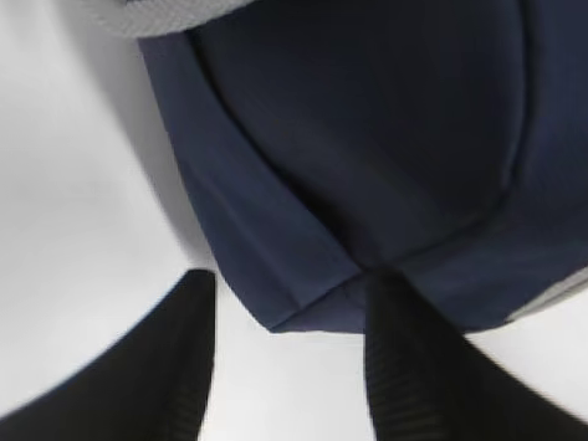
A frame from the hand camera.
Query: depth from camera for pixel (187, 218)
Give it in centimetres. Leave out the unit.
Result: 30.4
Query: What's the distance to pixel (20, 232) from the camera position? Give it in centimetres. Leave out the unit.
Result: 28.5
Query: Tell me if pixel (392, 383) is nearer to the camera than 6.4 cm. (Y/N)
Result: N.
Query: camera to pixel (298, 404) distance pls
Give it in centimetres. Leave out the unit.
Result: 32.7
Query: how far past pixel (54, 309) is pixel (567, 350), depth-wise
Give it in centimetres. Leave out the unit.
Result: 8.8
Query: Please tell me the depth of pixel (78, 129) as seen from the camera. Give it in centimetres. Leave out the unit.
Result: 29.2
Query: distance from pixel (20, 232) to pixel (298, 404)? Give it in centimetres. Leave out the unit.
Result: 16.3
